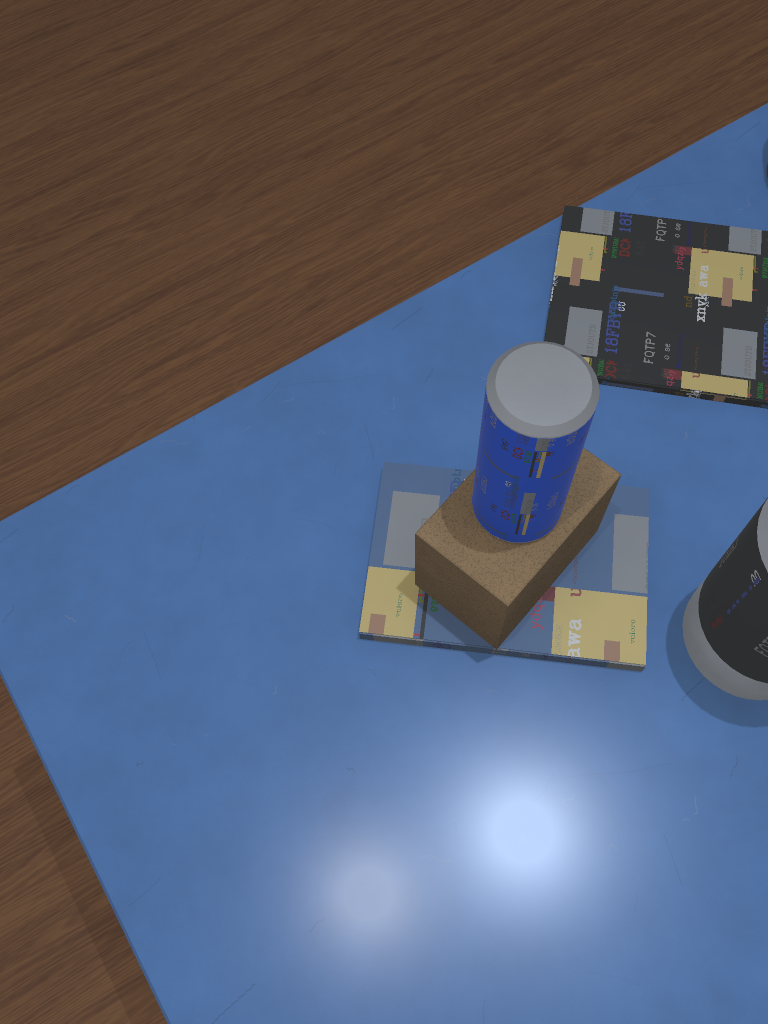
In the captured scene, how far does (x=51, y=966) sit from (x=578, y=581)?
1.09 metres

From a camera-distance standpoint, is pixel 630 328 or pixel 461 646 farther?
pixel 630 328

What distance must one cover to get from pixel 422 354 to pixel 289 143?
139.6 centimetres

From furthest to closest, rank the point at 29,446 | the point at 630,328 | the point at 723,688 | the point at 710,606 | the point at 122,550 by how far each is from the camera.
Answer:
the point at 29,446 > the point at 630,328 > the point at 122,550 > the point at 723,688 > the point at 710,606

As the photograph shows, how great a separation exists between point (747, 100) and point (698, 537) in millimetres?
1648

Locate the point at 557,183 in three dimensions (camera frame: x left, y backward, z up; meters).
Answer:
(-0.340, -1.905, 0.643)

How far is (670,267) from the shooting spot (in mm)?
755

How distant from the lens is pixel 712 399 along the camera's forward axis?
2.344 ft

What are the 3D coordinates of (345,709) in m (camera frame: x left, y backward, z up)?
(0.025, -0.630, -0.128)

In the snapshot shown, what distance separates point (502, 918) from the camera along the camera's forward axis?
0.57 m

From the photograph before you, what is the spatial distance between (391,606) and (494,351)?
222 millimetres

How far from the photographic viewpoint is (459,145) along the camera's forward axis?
6.406 feet

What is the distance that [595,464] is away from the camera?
58.5 centimetres

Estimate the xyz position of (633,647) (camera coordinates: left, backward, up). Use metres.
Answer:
(-0.161, -0.628, -0.088)

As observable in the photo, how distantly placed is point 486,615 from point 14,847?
110.9 centimetres

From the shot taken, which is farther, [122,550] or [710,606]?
[122,550]

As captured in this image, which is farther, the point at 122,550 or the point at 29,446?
the point at 29,446

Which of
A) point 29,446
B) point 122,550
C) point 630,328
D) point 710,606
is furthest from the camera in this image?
point 29,446

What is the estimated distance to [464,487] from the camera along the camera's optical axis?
1.908 ft

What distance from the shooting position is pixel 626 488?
2.214ft

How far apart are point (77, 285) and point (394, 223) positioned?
614 millimetres

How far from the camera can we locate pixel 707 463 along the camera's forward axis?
0.69 meters

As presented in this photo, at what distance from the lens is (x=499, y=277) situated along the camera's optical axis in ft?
2.52
